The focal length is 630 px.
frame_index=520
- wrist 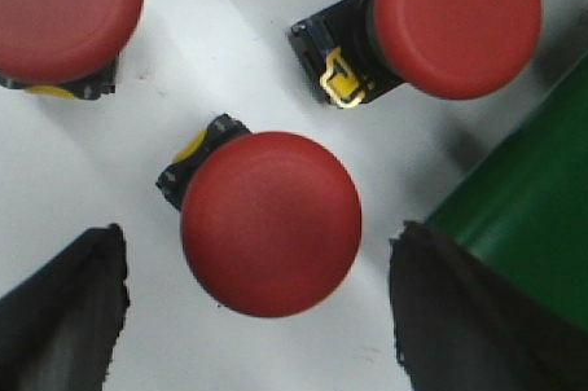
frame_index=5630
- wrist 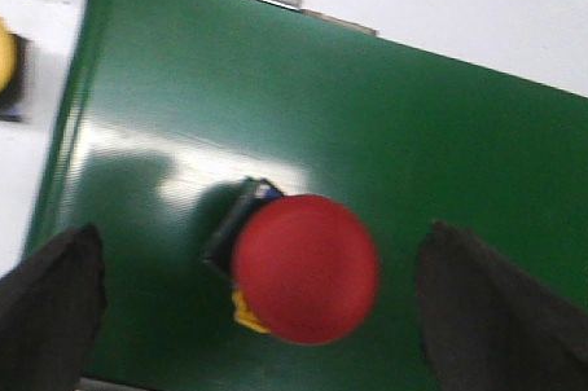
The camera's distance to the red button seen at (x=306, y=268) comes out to 6.4 inches.
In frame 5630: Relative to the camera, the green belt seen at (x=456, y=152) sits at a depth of 10.0 inches.
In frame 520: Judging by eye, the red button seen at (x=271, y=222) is 5.1 inches from the camera.
